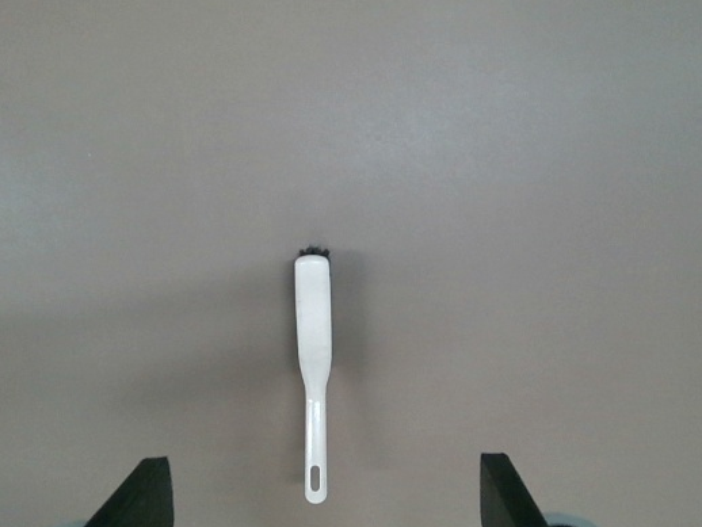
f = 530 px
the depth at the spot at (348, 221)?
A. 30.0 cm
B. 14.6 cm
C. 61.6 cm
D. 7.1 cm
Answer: C
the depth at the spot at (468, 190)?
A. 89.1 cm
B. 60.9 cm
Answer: B
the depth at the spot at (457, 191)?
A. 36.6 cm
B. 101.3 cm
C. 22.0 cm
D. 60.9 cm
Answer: D
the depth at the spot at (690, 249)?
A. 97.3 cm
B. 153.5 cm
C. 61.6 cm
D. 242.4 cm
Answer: C
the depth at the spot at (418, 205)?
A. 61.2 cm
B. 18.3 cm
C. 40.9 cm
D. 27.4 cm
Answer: A
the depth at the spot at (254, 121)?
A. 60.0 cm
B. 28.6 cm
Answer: A
